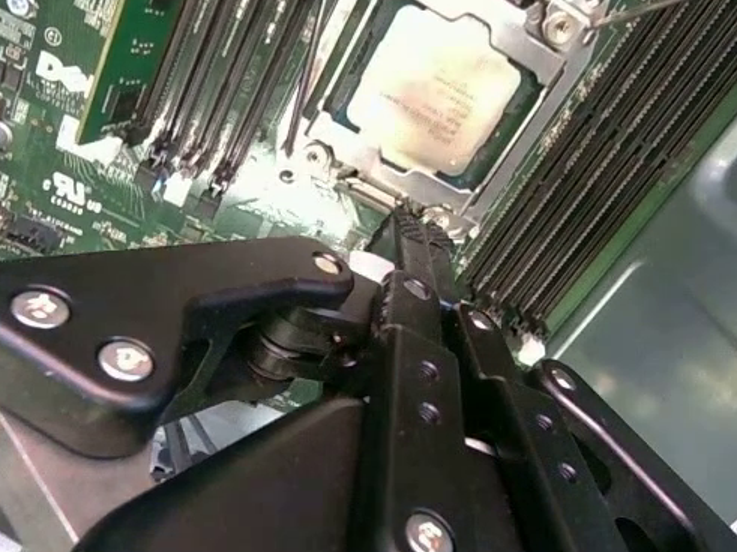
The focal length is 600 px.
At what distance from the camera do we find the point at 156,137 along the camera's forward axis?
0.190 m

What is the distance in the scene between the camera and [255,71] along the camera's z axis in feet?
0.603

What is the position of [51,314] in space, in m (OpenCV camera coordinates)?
(-0.037, 0.004, 0.069)

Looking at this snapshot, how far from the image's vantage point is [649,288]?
0.198m

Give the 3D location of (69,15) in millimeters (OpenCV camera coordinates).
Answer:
(-90, -78, 178)

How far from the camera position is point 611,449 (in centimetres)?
10.5

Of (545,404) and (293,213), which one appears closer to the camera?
(545,404)

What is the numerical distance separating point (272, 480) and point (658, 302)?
6.39 inches

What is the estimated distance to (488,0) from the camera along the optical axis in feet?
0.560

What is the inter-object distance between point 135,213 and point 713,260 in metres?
0.188

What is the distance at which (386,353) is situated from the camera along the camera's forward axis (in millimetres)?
94

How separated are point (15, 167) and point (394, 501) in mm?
194

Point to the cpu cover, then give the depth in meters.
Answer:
(547, 77), 0.179 meters

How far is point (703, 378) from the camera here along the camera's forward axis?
0.531 feet

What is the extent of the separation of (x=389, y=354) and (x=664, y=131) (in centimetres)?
14.8

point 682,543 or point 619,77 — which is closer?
point 682,543

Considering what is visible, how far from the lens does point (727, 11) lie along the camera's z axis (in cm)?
17.4

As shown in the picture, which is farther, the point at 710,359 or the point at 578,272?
the point at 578,272
